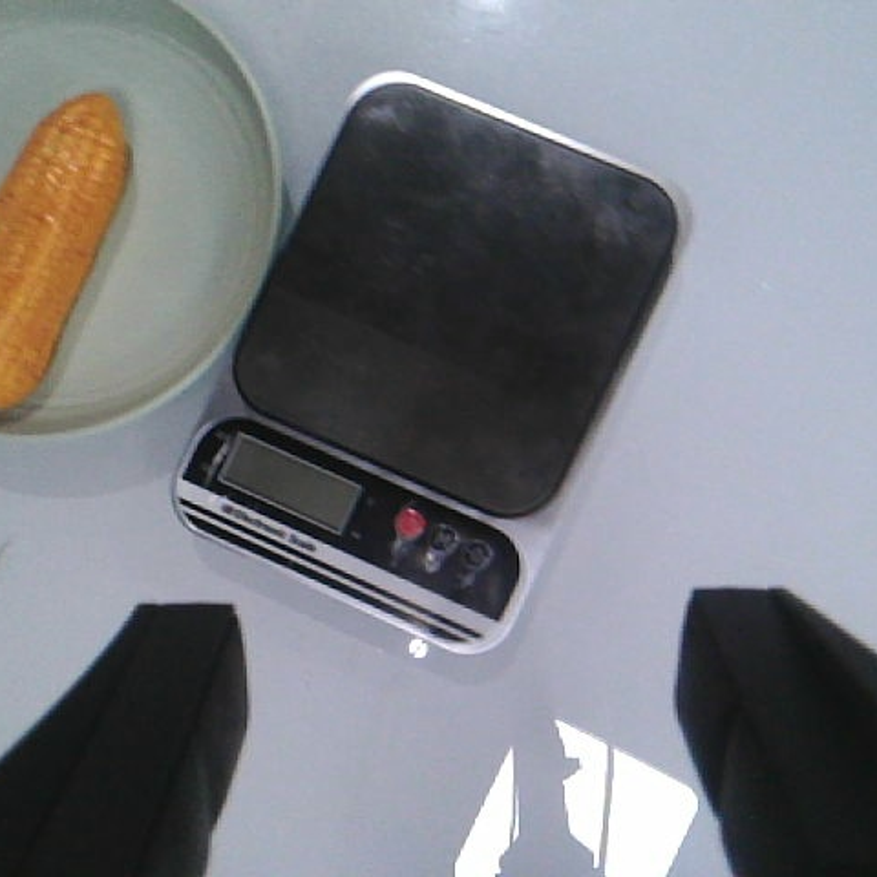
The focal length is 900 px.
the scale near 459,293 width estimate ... 14 cm.
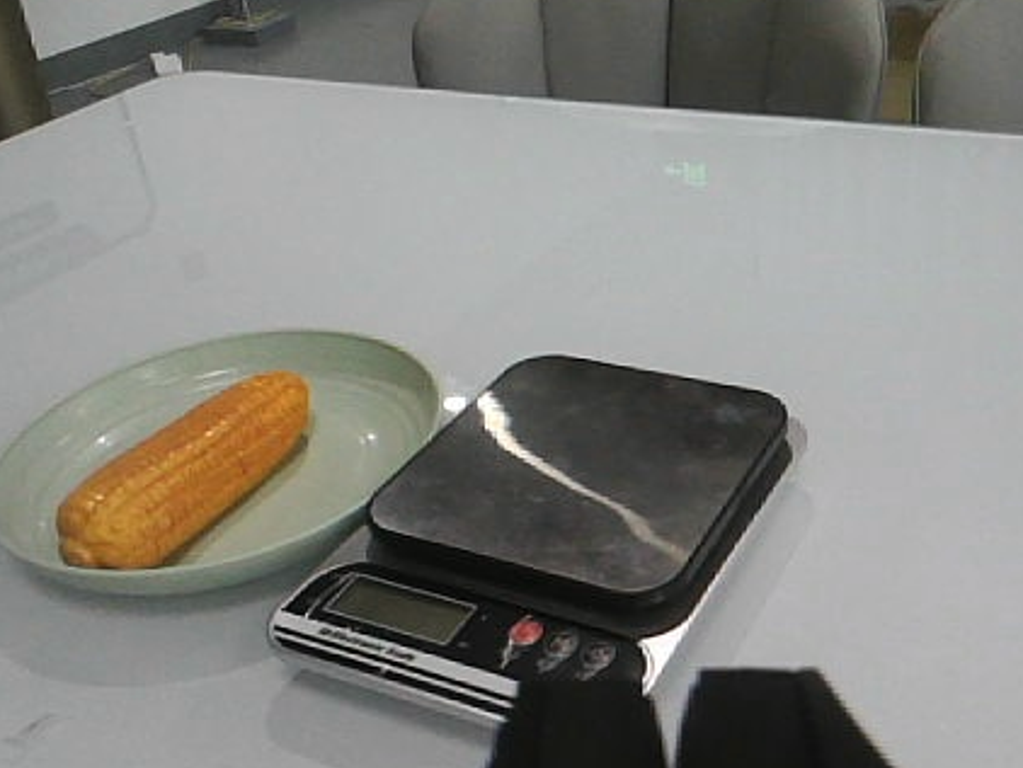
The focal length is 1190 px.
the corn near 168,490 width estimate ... 5 cm.
